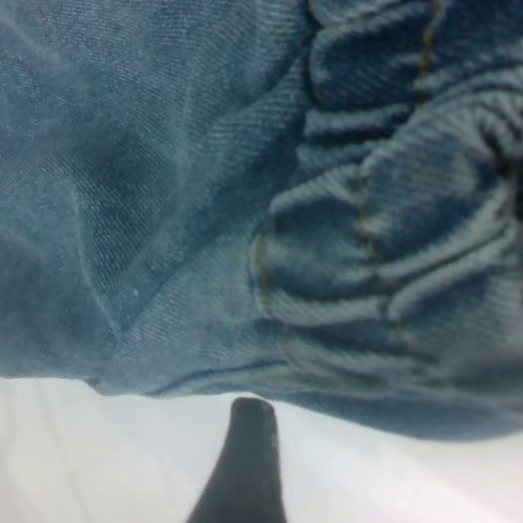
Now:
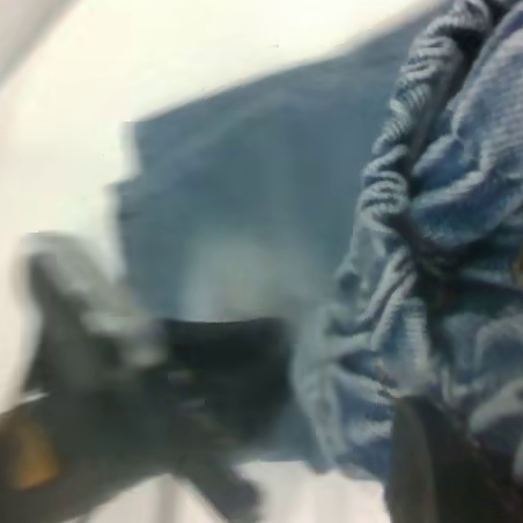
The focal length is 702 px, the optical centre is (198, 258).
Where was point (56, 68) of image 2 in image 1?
out of view
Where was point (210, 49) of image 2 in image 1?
out of view
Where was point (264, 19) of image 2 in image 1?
out of view
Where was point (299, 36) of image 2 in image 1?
out of view
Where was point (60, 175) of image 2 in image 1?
out of view
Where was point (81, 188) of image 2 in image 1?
out of view
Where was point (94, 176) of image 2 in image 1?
out of view
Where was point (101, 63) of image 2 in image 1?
out of view
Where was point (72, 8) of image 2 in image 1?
out of view
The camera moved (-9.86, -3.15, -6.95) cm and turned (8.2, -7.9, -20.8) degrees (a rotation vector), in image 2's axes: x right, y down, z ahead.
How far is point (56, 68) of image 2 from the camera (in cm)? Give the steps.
In image 1: out of view, so can't triangulate
Depth by eye ≈ 66.1 cm
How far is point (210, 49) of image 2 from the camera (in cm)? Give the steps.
In image 1: out of view, so can't triangulate
Depth by eye ≈ 43.9 cm
